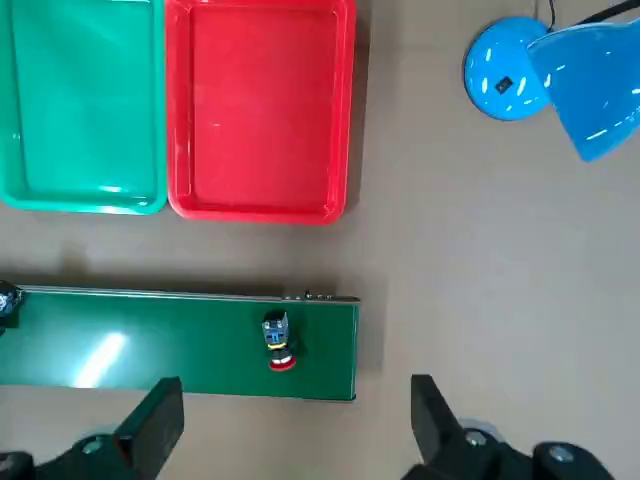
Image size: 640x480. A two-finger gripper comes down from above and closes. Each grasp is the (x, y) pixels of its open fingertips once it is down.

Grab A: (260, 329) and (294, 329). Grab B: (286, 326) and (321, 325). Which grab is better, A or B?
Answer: A

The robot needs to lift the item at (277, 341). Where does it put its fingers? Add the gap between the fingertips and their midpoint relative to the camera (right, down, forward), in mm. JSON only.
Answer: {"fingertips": [[262, 341], [296, 338]], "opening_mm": 50, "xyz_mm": [-60, 142, 558]}

